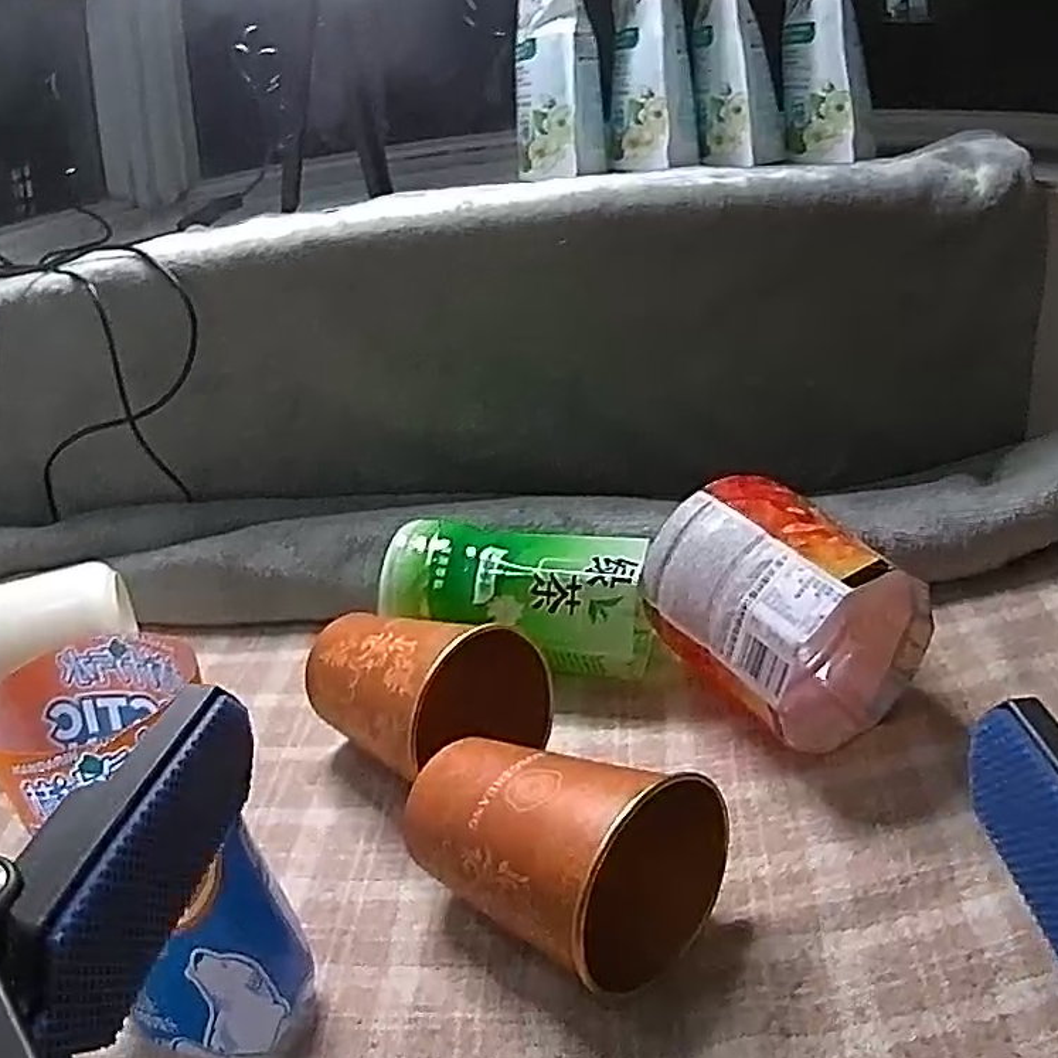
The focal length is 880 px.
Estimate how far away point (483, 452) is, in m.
0.468
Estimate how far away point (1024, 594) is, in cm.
39.8
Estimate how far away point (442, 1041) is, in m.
0.216
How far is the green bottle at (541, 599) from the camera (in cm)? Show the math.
Actual size ≈ 11.8 cm
Endpoints: (378, 585), (644, 609)
Size in pixels = sqrt((644 - 378)^2 + (609 - 585)^2) = 267 px
Depth = focal length * actual size / size in pixels = 880 * 11.8 / 267 = 38.9 cm
